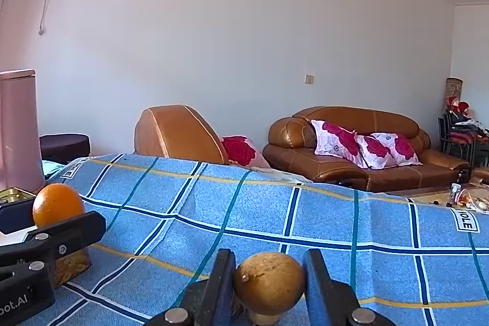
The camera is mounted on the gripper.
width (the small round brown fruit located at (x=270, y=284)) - 2.7 centimetres
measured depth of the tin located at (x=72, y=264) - 25.1 centimetres
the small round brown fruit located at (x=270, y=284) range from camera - 10.2 centimetres
